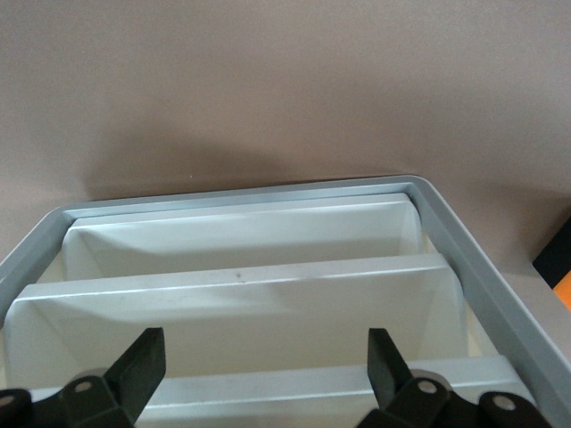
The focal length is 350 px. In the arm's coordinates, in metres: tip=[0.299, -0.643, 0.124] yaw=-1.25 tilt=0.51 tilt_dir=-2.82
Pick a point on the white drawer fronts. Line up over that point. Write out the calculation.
White drawer fronts: at (242, 299)
Going straight down, the gripper lands at: (266, 348)
Error right in the image ≈ -0.016 m
Error up in the image ≈ -0.008 m (as if seen from straight overhead; perspective puts the point's pixel above the landing spot)
Image right, in the arm's axes = (cos(yaw), sin(yaw)) = (cos(-1.25), sin(-1.25)) = (0.315, -0.949)
Image up, in the arm's axes = (-sin(yaw), cos(yaw)) = (0.949, 0.315)
Move = error right * image right + error up * image up = -0.016 * (0.315, -0.949) + (-0.008) * (0.949, 0.315) = (-0.013, 0.013) m
Goal = tip + move = (0.299, -0.643) + (-0.013, 0.013) = (0.286, -0.630) m
Distance to move = sqrt((-0.013)^2 + 0.013^2) = 0.018 m
Already lined up (within 0.02 m)? 0.018 < 0.02, so yes
